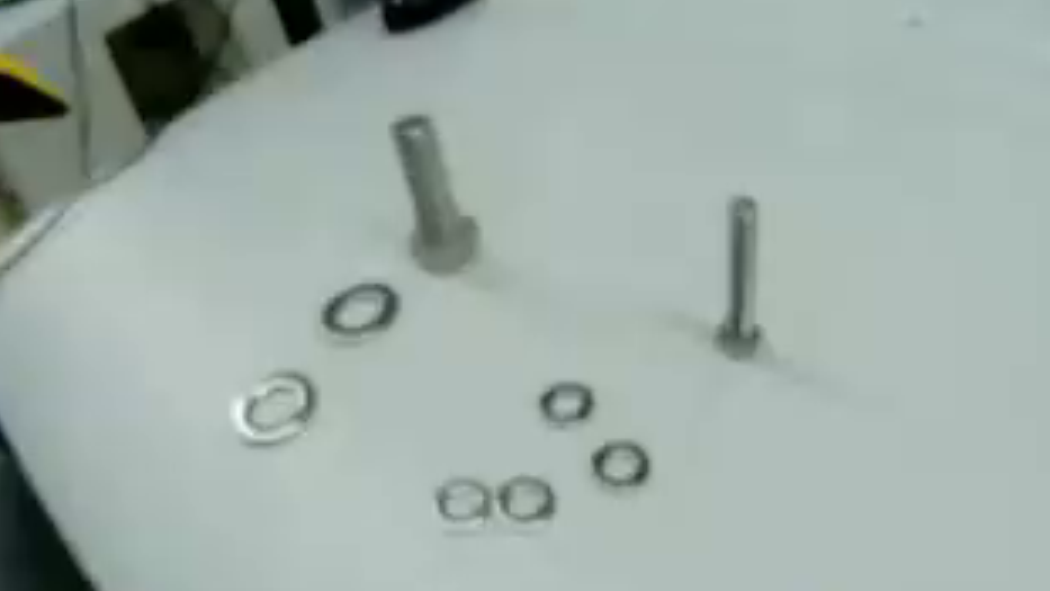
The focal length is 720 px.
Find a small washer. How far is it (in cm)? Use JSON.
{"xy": [275, 410], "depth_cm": 27.6}
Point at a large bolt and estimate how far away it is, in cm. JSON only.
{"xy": [440, 244], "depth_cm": 31.2}
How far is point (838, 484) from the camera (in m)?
0.192
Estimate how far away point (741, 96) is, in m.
0.375
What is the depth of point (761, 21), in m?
0.453
